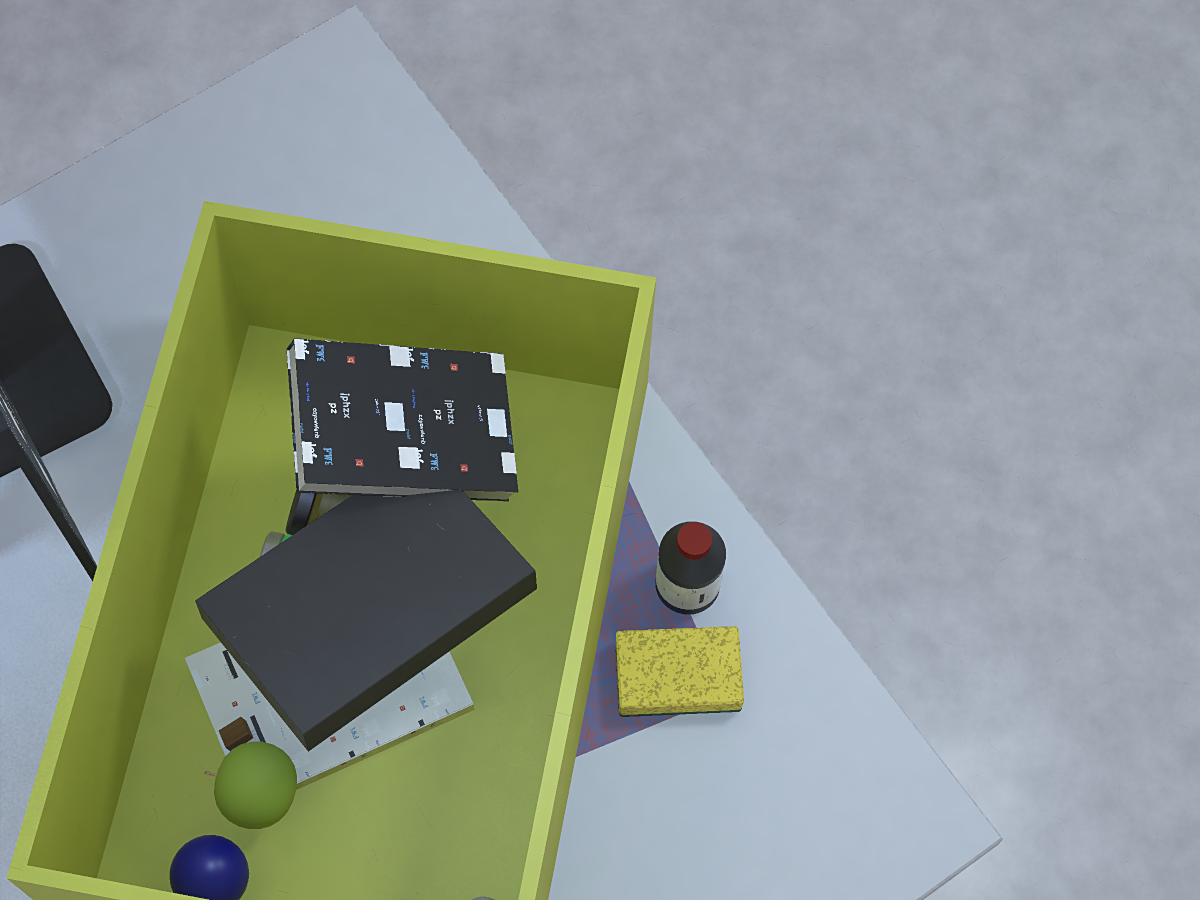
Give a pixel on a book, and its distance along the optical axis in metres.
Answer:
(399,420), 1.809 metres

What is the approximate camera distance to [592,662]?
6.234 feet

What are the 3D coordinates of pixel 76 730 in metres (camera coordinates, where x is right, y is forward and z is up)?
(-0.418, 1.704, -0.224)

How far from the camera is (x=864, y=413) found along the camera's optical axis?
9.139 feet

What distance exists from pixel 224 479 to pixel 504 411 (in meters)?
0.305

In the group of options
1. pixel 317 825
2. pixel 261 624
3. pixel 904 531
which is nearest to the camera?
pixel 261 624

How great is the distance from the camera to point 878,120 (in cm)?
295.6

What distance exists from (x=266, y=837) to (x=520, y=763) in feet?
0.756

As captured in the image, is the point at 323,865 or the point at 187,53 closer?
the point at 323,865

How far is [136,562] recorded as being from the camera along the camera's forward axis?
179.5 cm

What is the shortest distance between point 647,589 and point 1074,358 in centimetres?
107.2

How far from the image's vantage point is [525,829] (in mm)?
1867

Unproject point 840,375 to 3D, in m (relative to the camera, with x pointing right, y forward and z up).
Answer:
(0.317, 2.806, 0.098)

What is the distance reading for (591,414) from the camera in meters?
2.020

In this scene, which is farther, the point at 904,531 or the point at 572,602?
the point at 904,531

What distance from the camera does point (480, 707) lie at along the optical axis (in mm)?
1909

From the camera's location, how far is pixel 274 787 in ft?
5.877

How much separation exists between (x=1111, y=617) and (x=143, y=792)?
1323 millimetres

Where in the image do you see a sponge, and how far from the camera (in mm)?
[679,671], 1895 mm
